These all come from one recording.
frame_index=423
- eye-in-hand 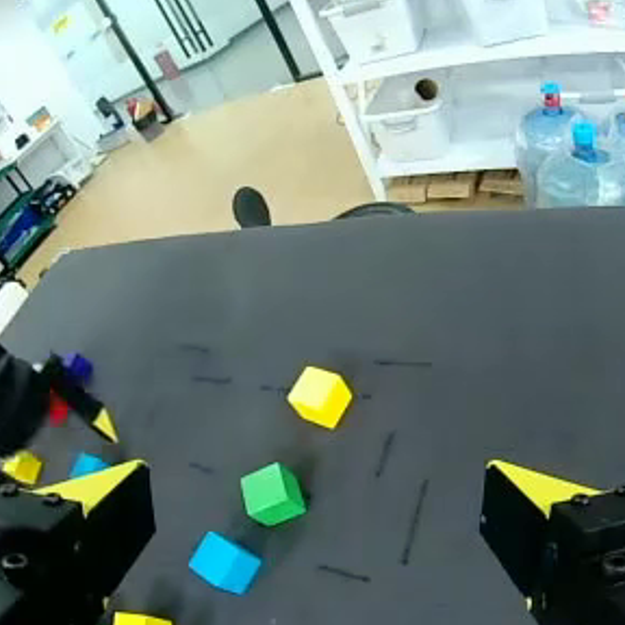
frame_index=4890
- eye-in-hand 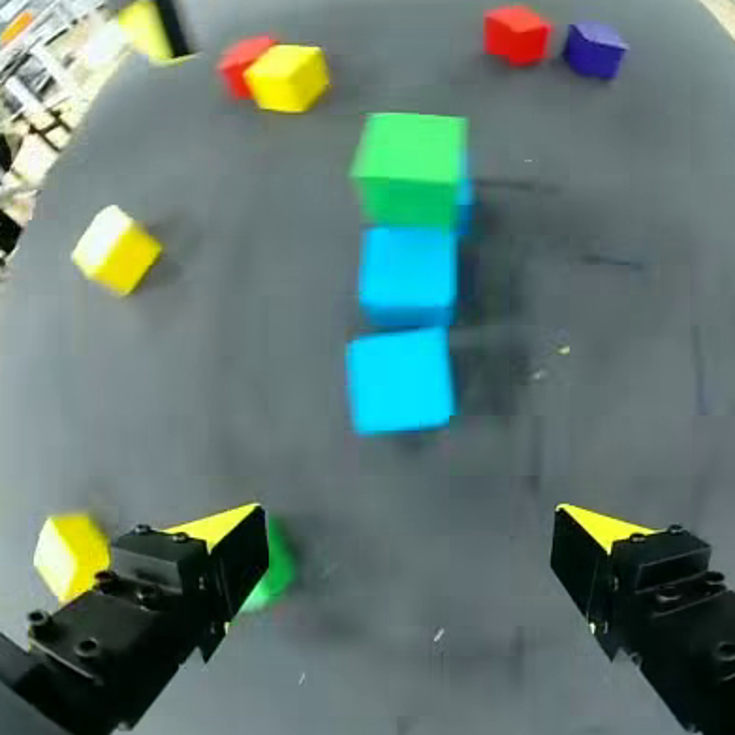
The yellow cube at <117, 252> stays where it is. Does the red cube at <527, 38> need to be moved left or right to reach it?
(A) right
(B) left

(B)

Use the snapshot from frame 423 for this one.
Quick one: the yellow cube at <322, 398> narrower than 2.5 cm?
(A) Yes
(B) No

(B)

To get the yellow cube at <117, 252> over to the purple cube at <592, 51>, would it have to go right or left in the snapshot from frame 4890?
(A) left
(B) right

(B)

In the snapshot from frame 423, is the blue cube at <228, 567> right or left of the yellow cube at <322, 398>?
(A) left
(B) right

(A)

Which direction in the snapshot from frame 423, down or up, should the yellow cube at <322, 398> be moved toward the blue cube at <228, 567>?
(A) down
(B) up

(A)

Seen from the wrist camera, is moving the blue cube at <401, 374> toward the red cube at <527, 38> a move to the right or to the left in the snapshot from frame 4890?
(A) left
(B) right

(B)

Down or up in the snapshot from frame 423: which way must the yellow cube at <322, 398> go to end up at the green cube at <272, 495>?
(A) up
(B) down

(B)

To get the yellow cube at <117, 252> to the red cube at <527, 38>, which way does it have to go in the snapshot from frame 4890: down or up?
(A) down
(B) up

(B)

